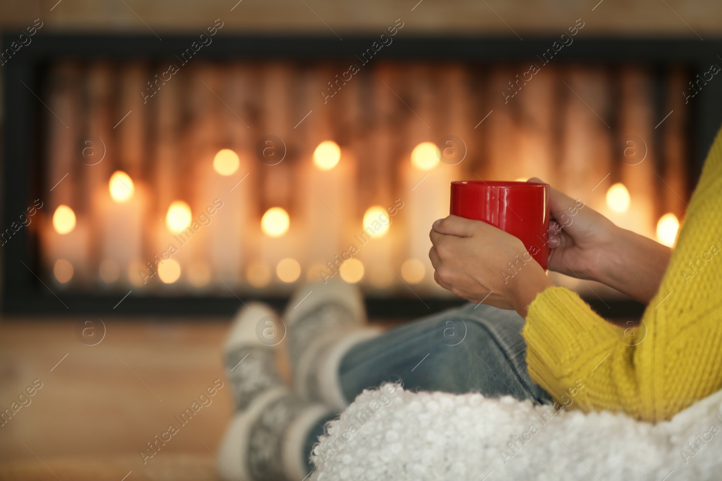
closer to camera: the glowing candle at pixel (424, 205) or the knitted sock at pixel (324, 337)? knitted sock
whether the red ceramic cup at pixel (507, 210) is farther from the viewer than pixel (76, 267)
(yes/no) no
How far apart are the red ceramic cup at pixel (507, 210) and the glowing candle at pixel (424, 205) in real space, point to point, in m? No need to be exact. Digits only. 0.75
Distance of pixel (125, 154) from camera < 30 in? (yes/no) no
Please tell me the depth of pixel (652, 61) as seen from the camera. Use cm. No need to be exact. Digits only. 127
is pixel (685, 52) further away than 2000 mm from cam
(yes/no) no
